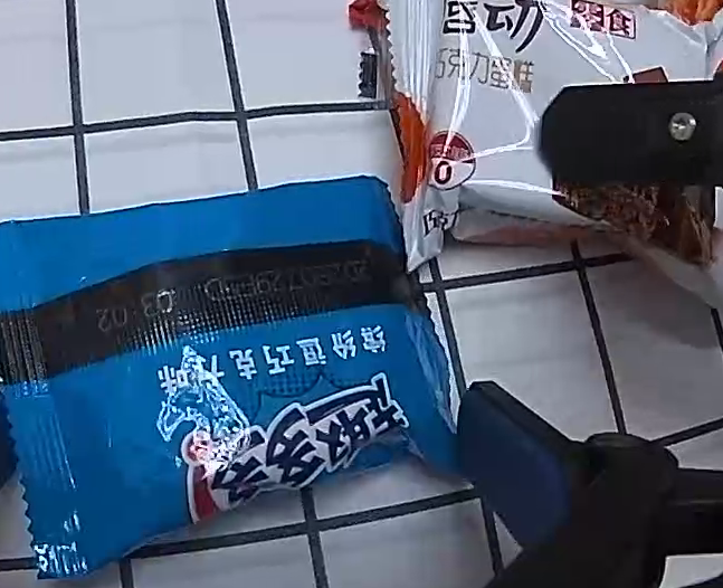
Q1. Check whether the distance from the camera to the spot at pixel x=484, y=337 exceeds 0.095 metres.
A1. Yes.

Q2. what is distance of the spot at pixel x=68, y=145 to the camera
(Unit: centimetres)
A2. I'd estimate 17.7 centimetres.

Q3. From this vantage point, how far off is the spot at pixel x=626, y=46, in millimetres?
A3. The camera is 172 millimetres from the spot at pixel x=626, y=46.

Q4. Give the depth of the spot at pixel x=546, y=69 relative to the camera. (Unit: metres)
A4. Its depth is about 0.170 metres.

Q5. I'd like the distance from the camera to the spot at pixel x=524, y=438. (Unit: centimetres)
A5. About 12.0 centimetres.

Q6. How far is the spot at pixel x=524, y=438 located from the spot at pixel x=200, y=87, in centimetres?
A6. Just about 11.6 centimetres.

